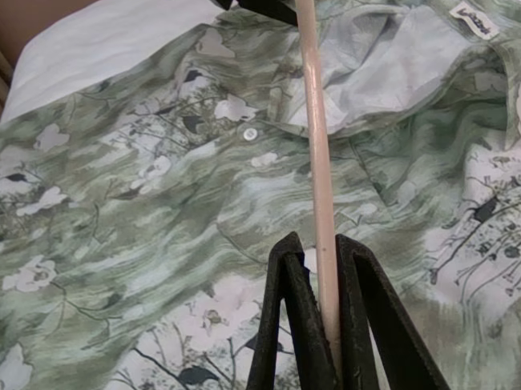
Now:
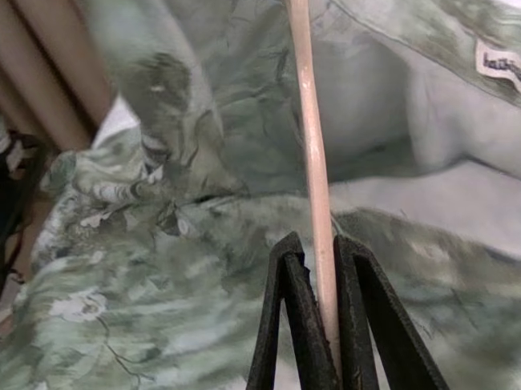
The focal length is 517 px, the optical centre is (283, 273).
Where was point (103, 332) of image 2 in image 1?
[60, 292]
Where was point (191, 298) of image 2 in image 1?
[136, 247]
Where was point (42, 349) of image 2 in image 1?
[5, 320]
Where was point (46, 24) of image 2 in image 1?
out of view
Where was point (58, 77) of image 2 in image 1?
out of view
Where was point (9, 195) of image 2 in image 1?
out of view
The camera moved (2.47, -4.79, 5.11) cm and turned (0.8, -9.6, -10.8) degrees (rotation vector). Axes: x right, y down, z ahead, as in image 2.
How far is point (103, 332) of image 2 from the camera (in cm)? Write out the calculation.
In image 1: (60, 292)
Lens distortion: small
With the camera's turn undone = (60, 292) rotated by (-0.8, 9.6, 10.8) degrees = (156, 266)
Disparity in y = 266 - 332 = -66 px
Pixels from centre = 266 - 273 = -7 px
Depth = (focal length * move down - pixels from centre * move ahead) / disparity = (517 * (-4.79) - (-7) * 5.11) / (-66) = (-2476.43 - (-35.77)) / (-66) = -2440.66 / (-66) = 37.0 cm
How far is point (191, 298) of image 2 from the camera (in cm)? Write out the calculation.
In image 1: (136, 247)
Lens distortion: small
With the camera's turn undone = (136, 247) rotated by (-0.8, 9.6, 10.8) degrees = (232, 237)
Disparity in y = 237 - 298 = -61 px
Pixels from centre = 237 - 273 = -36 px
Depth = (focal length * move down - pixels from centre * move ahead) / disparity = (517 * (-4.79) - (-36) * 5.11) / (-61) = (-2476.43 - (-183.96)) / (-61) = -2292.47 / (-61) = 37.6 cm
